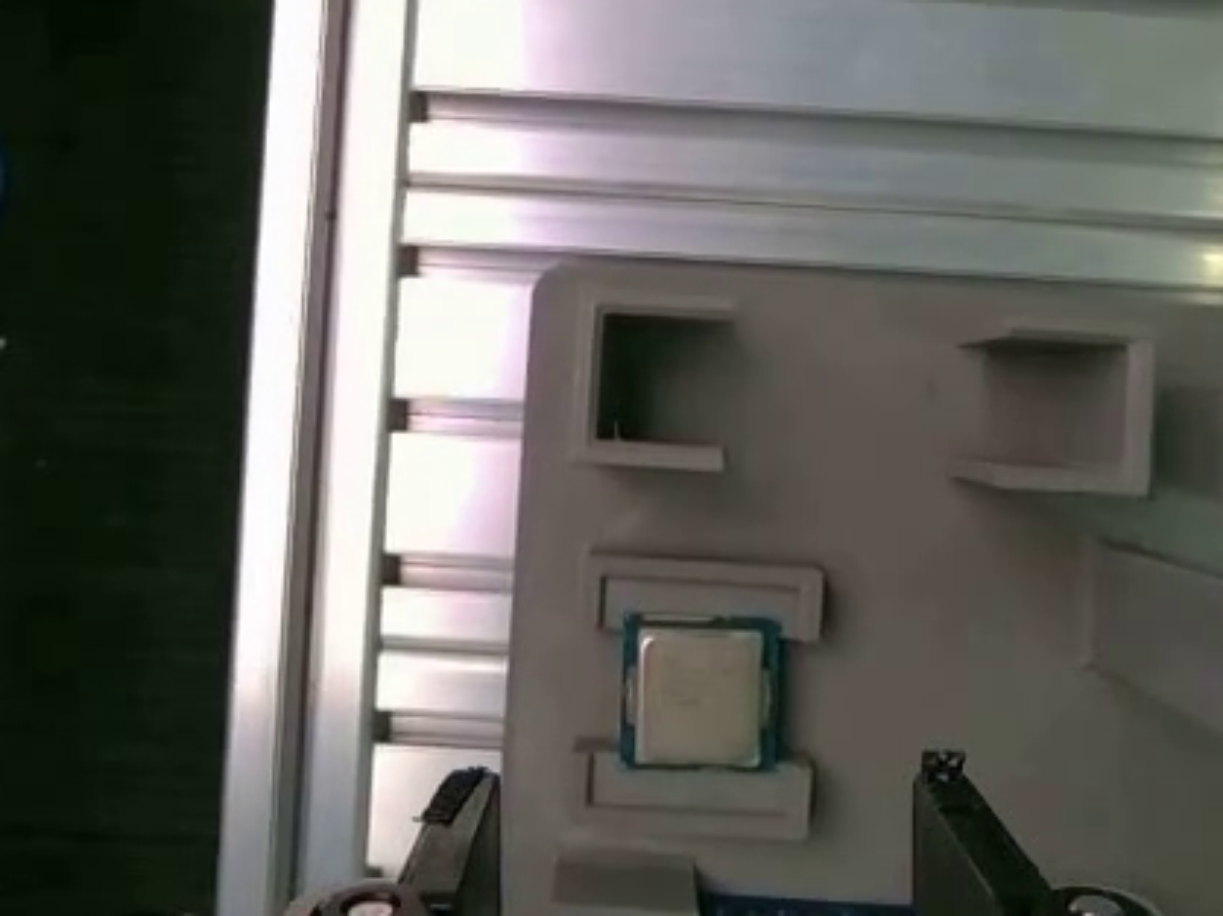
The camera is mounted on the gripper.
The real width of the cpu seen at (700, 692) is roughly 3.8 centimeters.
